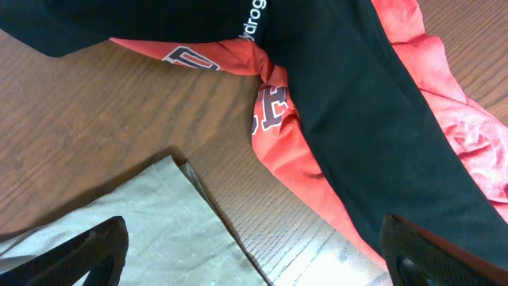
In this camera frame, the fingers aim at the grey garment near (184, 253) once they move down.
To be level with the grey garment near (184, 253), the gripper must still advance 10.9cm.
The gap between the jaw tips and the cloth near (475, 131) is about 27.1cm.
Horizontally, the grey garment near (184, 253) is offset from the gripper to the left.
